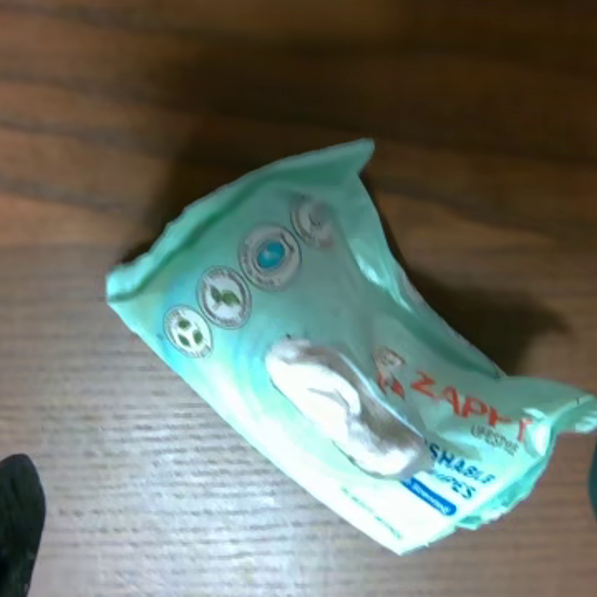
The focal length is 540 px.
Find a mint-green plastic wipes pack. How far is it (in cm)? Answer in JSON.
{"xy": [267, 297], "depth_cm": 11.9}
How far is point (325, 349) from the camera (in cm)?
12.0
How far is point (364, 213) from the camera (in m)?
0.14
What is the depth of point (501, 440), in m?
0.13
